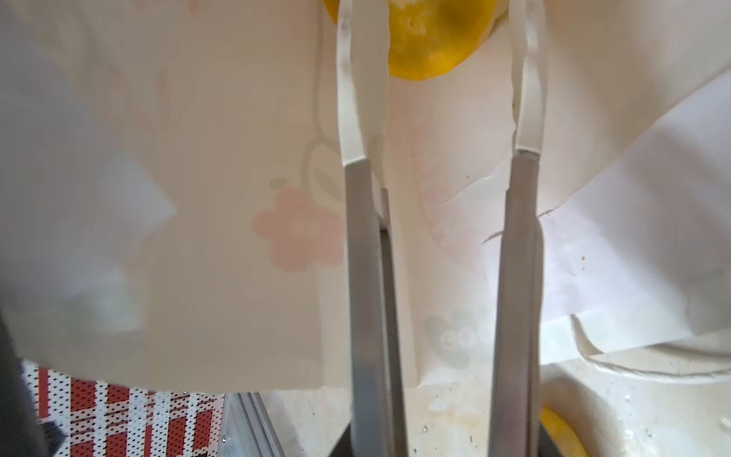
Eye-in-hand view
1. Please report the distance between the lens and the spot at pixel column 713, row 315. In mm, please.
105 millimetres
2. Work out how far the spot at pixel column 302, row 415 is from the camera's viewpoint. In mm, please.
390 millimetres
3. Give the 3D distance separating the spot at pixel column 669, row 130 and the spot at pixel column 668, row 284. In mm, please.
51 millimetres
